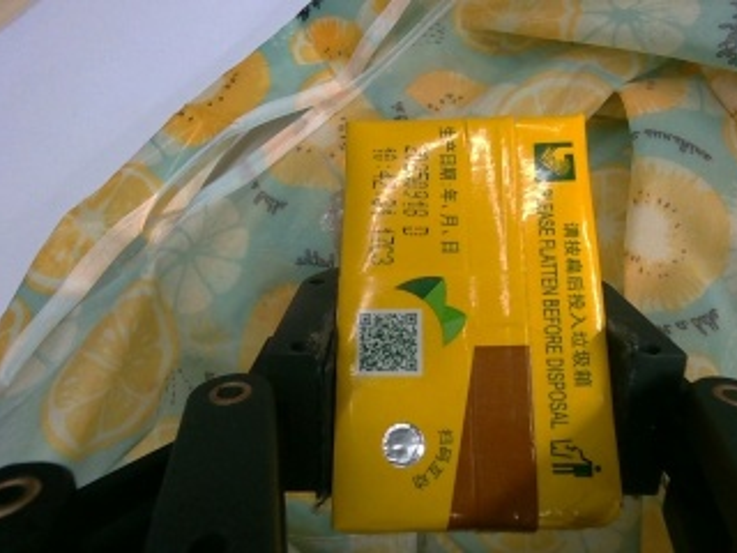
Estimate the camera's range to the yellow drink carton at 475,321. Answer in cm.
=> Close to 7.9 centimetres.
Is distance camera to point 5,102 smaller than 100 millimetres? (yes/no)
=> no
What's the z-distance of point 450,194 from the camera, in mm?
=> Somewhere near 85 millimetres.
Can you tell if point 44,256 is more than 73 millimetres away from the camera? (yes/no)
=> yes
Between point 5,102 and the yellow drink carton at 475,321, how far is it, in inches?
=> My estimate is 9.9 inches.
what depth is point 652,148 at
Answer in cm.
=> About 14.4 centimetres from the camera.
